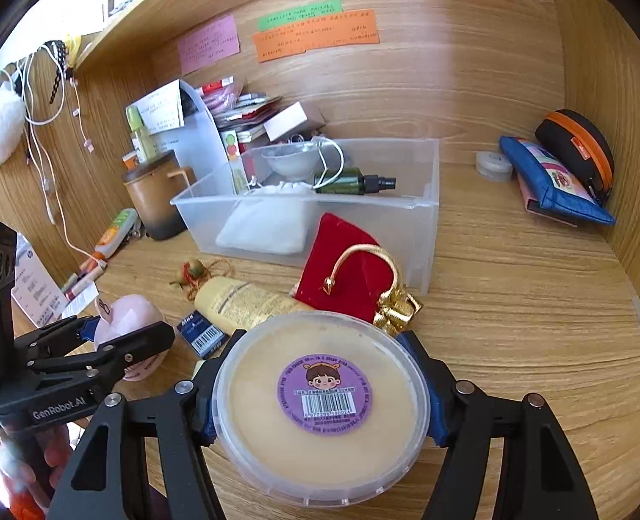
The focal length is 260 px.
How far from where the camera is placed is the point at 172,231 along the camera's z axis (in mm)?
332

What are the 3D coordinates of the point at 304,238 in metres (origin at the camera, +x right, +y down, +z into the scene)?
(-0.012, -0.017, 0.207)

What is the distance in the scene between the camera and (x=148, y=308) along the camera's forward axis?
14.6 cm

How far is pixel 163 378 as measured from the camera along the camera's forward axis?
6.27 inches

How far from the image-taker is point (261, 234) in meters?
0.224

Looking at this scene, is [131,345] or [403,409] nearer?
[403,409]

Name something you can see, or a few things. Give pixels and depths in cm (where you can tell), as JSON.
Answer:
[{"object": "small barcode box", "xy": [204, 332], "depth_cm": 18.3}, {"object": "cream-filled clear tub", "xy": [322, 412]}, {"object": "green spray bottle", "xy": [352, 183], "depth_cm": 28.2}]

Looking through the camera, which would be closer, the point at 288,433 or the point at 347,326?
the point at 288,433

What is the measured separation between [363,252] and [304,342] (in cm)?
8.0

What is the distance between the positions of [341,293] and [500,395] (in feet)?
0.406

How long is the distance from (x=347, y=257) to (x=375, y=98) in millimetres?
330

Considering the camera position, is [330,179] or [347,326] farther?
[330,179]

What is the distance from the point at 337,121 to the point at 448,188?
0.213m

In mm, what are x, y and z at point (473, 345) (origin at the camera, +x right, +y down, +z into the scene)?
(101, 55, 144)

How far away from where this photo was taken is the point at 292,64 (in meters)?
0.347

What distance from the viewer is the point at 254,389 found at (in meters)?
0.075

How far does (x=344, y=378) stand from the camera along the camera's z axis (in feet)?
0.266

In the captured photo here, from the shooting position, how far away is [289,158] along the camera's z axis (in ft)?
1.103
